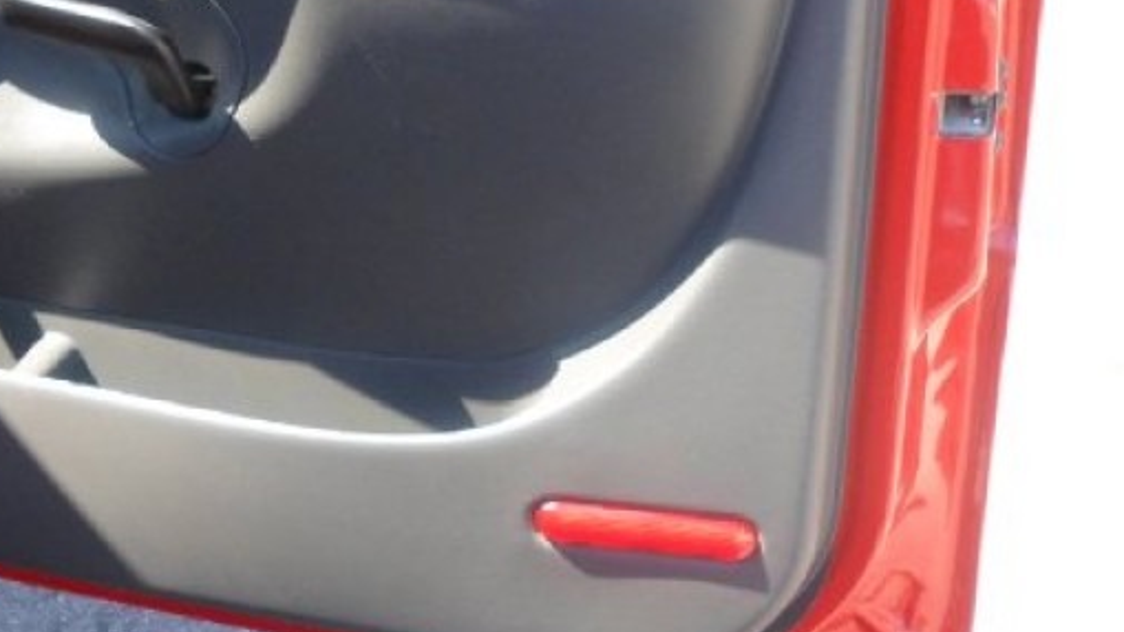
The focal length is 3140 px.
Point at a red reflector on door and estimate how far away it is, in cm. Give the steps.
Position in the image: (645, 531)
Edges: (533, 518), (758, 542)
Size in pixels = sqrt((758 - 533)**2 + (542 - 518)**2) = 226 px
True size ~ 14.4 cm
Distance = focal length * true size / size in pixels = 3140 * 14.4 / 226 = 200.1 cm
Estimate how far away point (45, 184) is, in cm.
210.4
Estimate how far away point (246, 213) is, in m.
2.06
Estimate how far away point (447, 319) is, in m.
2.04
